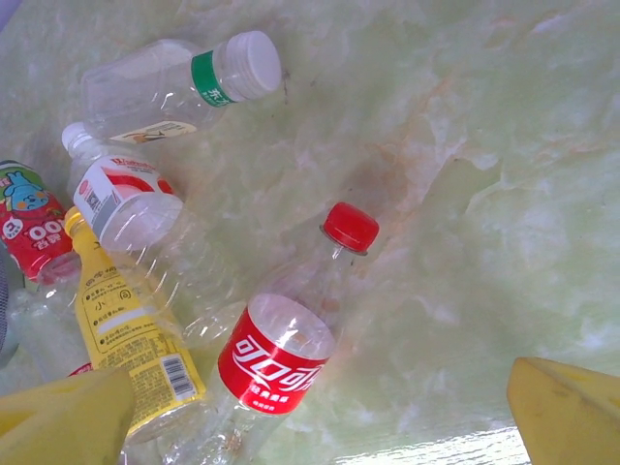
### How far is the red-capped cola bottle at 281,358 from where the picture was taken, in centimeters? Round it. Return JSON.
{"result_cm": 21}

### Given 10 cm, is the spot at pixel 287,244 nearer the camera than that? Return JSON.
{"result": false}

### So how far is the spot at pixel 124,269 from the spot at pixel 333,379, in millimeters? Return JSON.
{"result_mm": 178}

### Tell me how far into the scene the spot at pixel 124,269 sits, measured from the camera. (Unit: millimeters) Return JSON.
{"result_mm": 289}

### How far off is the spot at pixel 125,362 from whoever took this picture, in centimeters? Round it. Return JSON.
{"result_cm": 26}

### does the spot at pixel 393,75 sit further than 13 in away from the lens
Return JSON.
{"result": false}

